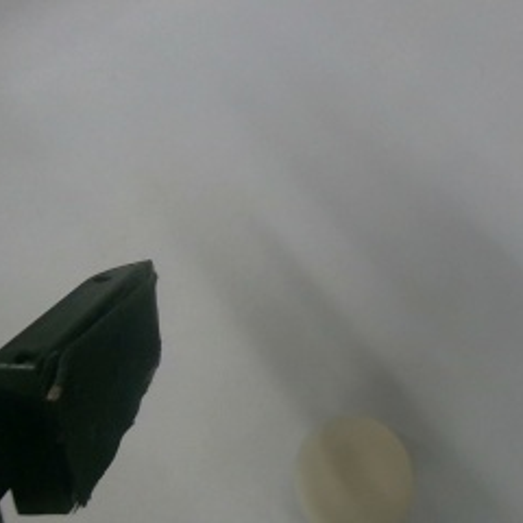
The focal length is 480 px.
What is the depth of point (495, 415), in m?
0.185
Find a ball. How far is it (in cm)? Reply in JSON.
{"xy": [354, 471], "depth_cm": 14.6}
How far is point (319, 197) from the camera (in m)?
0.215
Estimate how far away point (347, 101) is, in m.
0.231
